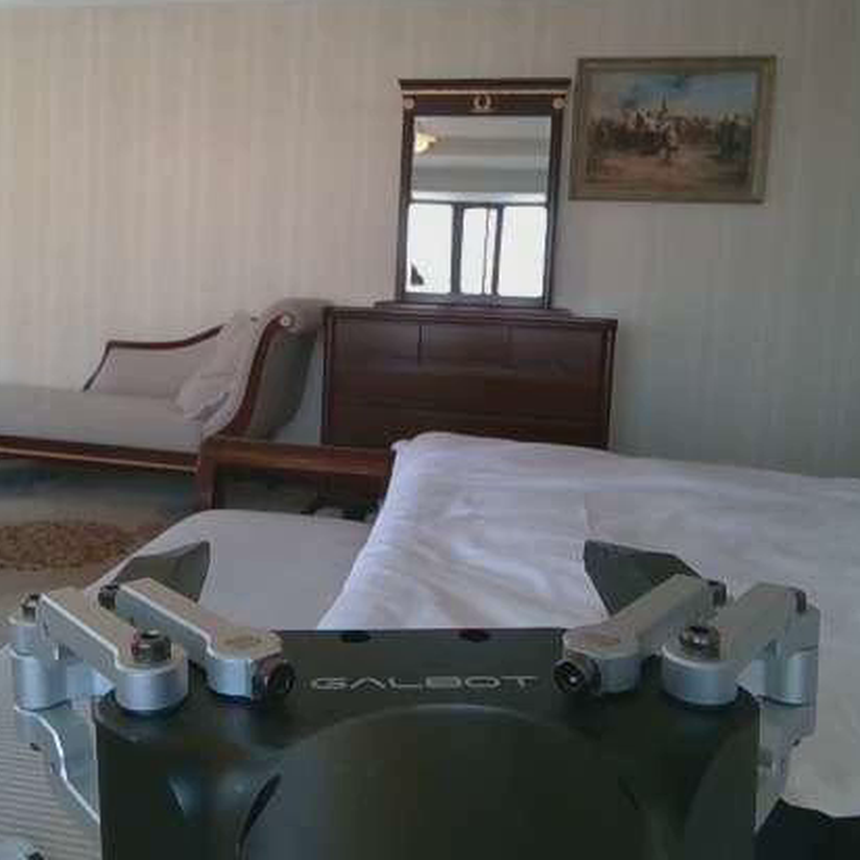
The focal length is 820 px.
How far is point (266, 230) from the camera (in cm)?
384.1
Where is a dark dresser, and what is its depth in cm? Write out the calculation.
Pixel: (408, 368)
Edges: (324, 373), (610, 383)
Span in pixels = sqrt((610 - 324)^2 + (383 - 373)^2) = 286 px
True span ≈ 112.6 cm
Distance from the camera = focal length * true span / span in pixels = 820 * 112.6 / 286 = 322.8 cm
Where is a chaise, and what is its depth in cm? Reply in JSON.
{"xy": [157, 389], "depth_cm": 384.9}
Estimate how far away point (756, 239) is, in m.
3.449
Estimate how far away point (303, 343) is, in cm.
345.3
